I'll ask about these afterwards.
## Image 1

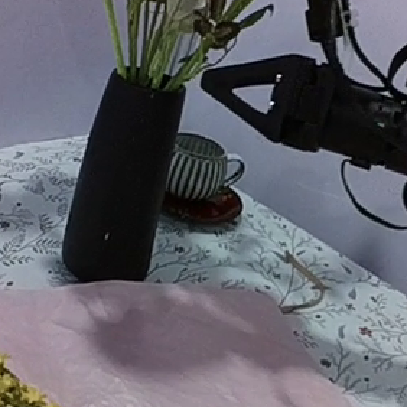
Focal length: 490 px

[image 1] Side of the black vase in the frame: left.
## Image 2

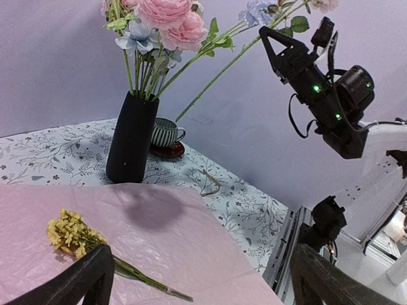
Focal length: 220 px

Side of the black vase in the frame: left.
